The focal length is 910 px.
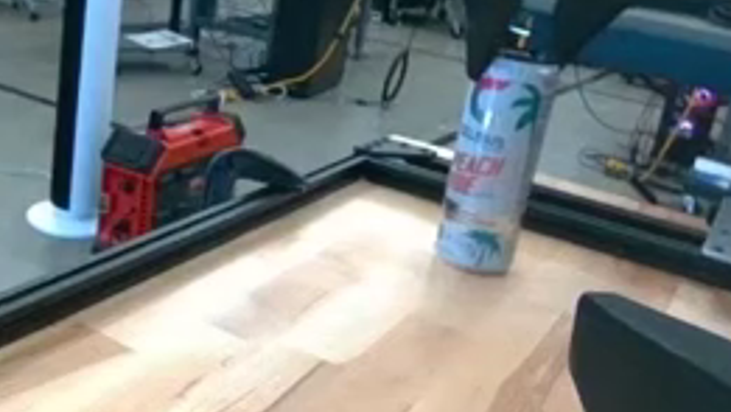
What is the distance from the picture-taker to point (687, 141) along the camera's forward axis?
3.740m

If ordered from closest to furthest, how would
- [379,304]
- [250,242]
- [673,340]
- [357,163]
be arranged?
[673,340], [379,304], [250,242], [357,163]

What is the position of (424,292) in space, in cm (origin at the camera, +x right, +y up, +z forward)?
(3.7, -5.8, 63.3)

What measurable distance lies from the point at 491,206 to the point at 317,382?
231mm

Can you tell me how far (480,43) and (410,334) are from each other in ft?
0.661

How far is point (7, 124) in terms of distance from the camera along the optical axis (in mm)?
3306

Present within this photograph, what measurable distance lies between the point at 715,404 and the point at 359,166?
0.752 meters

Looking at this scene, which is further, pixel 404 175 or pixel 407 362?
pixel 404 175

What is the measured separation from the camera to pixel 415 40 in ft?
17.958

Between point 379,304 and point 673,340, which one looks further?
point 379,304

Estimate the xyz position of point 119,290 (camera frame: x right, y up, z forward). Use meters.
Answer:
(-0.150, -0.051, 0.539)

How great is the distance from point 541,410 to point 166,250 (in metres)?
0.249

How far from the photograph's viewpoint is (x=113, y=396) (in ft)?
1.437

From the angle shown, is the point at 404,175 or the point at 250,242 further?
the point at 404,175

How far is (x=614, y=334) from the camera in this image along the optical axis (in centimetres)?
10.6

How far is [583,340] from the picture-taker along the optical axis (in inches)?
4.47

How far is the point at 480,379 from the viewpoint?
0.534m

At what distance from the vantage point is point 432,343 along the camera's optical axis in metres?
0.563

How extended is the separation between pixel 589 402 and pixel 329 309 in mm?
469

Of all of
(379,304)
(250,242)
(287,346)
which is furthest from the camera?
(250,242)

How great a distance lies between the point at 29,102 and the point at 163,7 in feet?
4.106

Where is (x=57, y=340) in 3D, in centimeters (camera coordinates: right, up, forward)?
(-16.6, -7.3, 47.3)

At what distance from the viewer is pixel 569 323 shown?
63.0 centimetres
